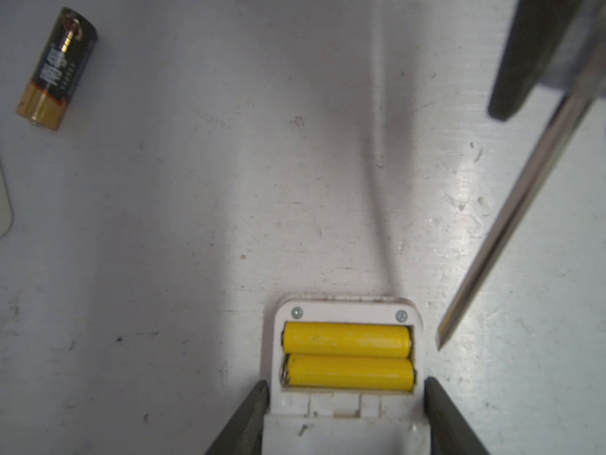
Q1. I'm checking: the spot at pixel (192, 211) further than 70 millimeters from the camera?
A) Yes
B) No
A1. A

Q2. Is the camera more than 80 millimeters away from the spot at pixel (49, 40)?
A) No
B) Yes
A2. B

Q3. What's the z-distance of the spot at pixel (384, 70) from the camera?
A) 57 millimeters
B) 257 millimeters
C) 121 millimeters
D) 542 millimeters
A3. C

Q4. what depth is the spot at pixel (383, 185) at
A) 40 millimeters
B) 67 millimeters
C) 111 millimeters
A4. C

